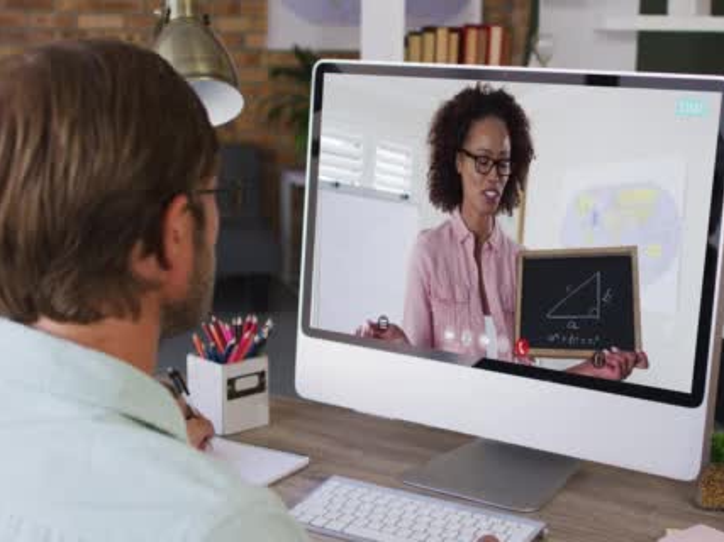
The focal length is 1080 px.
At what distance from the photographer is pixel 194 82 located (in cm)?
175

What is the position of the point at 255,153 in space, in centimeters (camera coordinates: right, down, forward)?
(-61, -68, 624)

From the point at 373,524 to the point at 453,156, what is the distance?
494 millimetres

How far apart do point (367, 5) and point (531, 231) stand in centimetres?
154

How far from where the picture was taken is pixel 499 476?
1.46 metres

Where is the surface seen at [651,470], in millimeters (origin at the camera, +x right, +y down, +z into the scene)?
(362, 249, 1340)

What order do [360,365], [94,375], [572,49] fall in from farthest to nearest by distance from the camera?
[572,49], [360,365], [94,375]

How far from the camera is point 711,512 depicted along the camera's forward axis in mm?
1367

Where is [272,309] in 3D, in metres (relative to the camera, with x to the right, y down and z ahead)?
(-0.49, 0.21, 5.88)

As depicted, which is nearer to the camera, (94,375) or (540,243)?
(94,375)

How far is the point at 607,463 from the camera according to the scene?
1.37 meters

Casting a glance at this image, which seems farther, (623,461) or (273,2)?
(273,2)

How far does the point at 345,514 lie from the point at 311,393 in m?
0.32

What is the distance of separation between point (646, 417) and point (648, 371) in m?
0.06

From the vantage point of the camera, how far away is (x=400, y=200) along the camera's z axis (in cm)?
150

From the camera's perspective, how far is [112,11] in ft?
20.7

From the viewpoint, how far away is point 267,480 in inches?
57.8

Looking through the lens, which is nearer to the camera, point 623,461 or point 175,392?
point 623,461

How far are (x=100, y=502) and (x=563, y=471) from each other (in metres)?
0.83

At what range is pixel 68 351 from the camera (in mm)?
855

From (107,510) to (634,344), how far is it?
76 cm

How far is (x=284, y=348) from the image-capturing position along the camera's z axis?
5096mm

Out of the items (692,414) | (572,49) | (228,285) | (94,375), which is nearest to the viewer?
(94,375)
